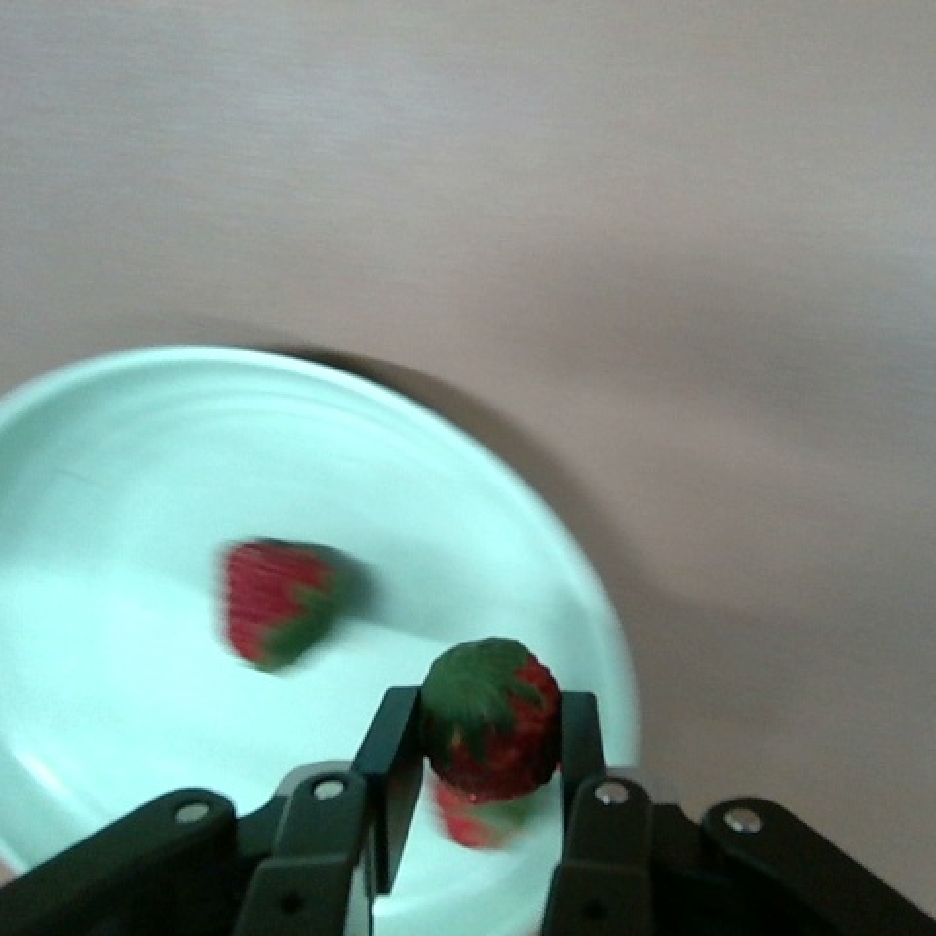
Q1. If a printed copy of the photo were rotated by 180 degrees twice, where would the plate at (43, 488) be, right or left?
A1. Left

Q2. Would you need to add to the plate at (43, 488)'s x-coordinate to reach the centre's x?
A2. Yes

